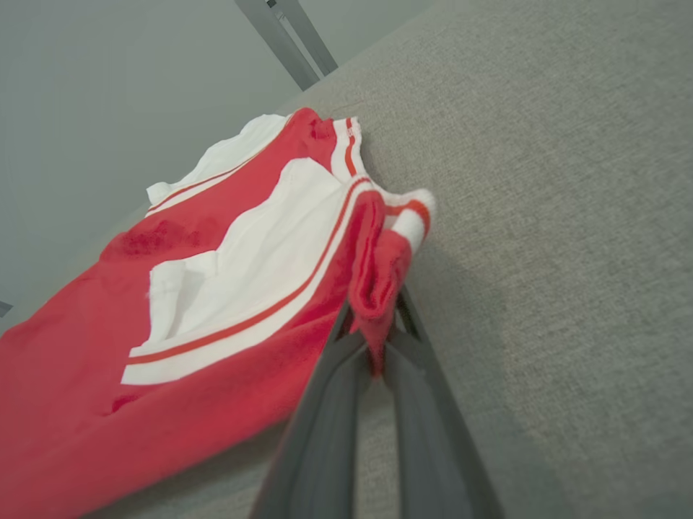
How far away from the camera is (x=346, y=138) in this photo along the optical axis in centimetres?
20.4

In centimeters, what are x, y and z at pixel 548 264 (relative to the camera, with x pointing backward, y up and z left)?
(-12.2, -0.2, -7.2)

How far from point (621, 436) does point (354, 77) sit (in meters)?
0.284

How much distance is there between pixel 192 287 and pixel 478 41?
22.6 centimetres

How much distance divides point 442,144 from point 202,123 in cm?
60.4

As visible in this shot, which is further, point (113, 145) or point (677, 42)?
point (113, 145)

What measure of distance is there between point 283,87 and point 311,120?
46.4 centimetres

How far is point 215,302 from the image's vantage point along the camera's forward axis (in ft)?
0.600

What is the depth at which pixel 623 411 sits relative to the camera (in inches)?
3.65

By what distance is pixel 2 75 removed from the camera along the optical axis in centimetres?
55.6

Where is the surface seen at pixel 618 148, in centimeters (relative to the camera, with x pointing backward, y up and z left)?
(-13.0, 4.3, -10.5)

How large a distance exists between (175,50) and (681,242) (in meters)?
0.682

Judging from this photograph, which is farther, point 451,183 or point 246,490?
point 451,183

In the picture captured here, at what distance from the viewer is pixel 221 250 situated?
0.210m

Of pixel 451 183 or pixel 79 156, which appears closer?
pixel 451 183

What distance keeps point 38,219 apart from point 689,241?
100.6cm

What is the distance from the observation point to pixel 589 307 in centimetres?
10.9

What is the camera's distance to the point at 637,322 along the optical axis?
0.100 metres

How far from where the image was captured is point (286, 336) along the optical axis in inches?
5.15

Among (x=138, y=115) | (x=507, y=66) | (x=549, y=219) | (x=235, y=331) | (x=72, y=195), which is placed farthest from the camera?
(x=72, y=195)

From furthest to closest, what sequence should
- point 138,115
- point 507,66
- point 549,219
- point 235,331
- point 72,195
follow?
point 72,195 > point 138,115 > point 507,66 > point 235,331 > point 549,219

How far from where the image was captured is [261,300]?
0.158 m

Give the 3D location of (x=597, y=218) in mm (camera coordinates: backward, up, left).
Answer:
(-121, 14, -89)
